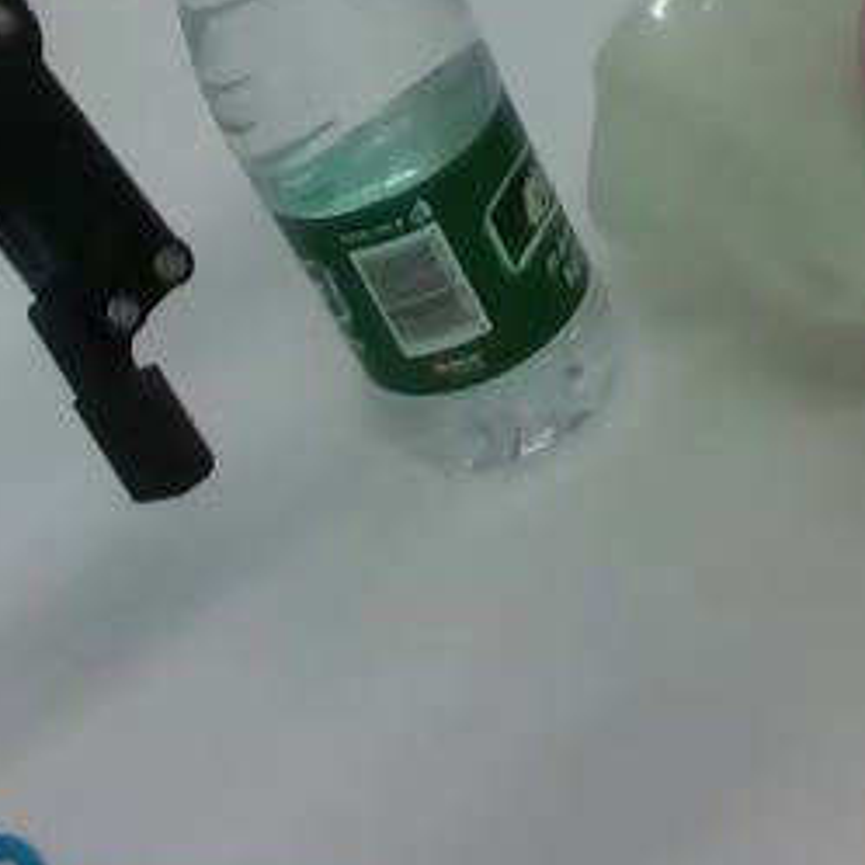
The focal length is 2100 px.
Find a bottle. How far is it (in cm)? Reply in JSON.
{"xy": [342, 64], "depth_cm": 43.0}
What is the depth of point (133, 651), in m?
0.49
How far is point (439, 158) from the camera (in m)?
0.44
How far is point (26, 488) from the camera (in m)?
0.57
